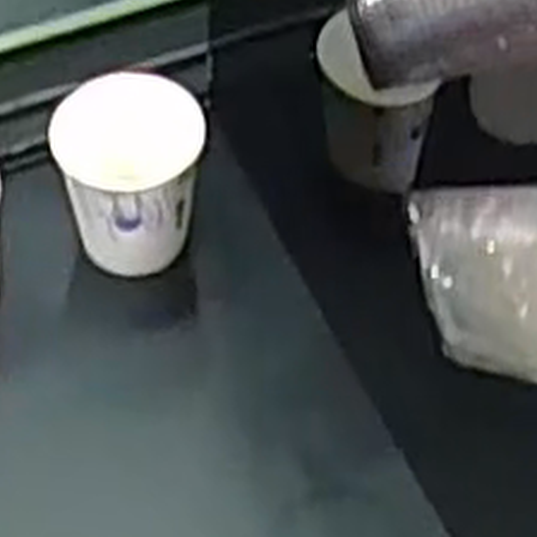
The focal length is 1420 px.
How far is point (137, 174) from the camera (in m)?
0.646
